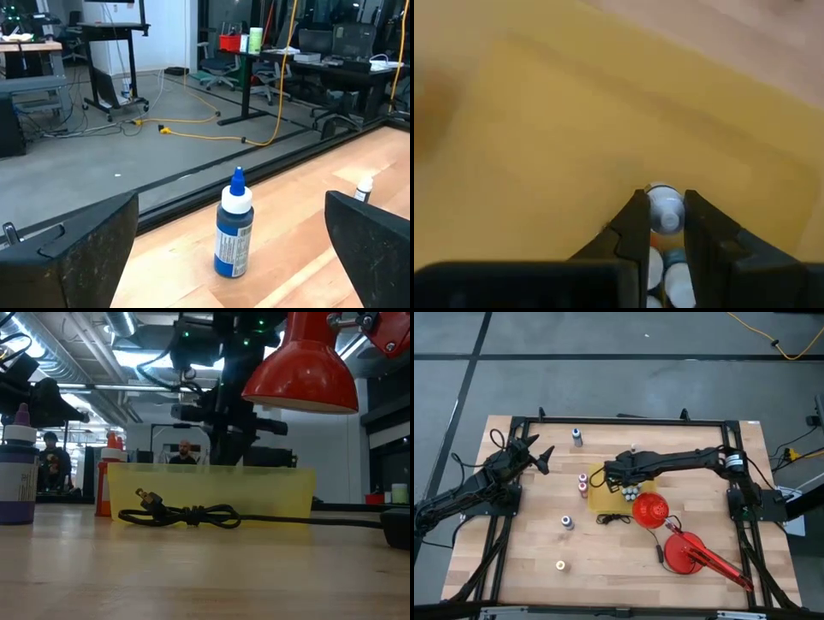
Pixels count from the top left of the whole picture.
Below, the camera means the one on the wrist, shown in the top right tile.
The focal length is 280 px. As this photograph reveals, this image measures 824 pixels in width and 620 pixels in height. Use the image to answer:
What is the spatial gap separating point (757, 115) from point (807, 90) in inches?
1.40

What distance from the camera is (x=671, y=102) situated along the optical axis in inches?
6.71

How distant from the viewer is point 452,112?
182mm

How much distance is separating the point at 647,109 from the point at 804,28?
0.11m

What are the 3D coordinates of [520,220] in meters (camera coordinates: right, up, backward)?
(-0.061, -0.041, -0.179)

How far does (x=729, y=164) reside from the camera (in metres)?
0.17

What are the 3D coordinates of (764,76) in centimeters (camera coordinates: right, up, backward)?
(9.1, 4.9, -16.5)

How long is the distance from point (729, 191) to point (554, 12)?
0.16m

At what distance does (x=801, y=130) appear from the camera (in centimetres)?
16.3

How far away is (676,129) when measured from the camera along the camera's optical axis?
0.559ft

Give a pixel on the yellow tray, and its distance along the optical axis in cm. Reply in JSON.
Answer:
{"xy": [542, 145], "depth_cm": 17.7}

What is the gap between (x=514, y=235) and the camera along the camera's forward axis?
7.05 inches

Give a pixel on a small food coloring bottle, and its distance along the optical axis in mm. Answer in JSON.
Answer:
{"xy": [665, 208], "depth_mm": 94}

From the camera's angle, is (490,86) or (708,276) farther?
(490,86)

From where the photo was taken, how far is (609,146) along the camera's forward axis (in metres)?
0.17

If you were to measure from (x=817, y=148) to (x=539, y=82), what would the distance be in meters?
0.18

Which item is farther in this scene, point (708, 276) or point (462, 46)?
point (462, 46)

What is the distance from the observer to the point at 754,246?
0.192 feet

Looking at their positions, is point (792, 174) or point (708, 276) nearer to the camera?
point (708, 276)
